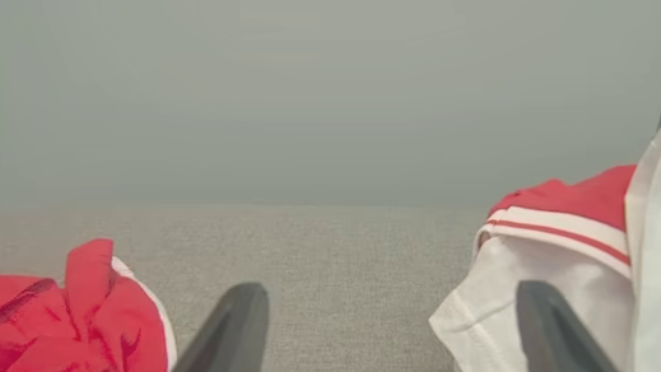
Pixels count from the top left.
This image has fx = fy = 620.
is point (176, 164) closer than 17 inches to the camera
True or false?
false
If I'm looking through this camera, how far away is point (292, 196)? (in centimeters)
It's 72.0 centimeters away.
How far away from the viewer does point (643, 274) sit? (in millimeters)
I'd say 185 millimeters.
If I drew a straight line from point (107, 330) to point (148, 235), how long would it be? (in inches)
Approximately 5.2 inches.
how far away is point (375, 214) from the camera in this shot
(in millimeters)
422 millimeters from the camera.
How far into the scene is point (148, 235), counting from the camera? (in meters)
It's 0.404 meters away.
